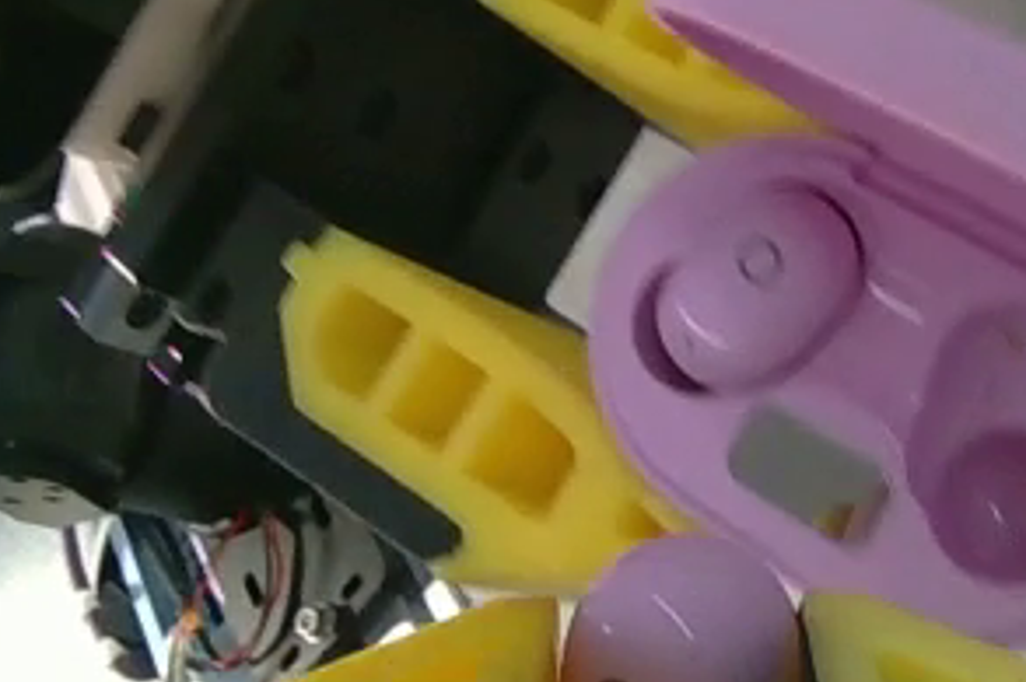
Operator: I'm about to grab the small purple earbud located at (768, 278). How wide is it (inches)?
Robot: It measures about 0.6 inches.
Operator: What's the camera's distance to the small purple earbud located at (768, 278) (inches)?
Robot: Maybe 5.2 inches.
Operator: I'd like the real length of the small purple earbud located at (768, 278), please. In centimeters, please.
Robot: Probably 2.2 centimeters.
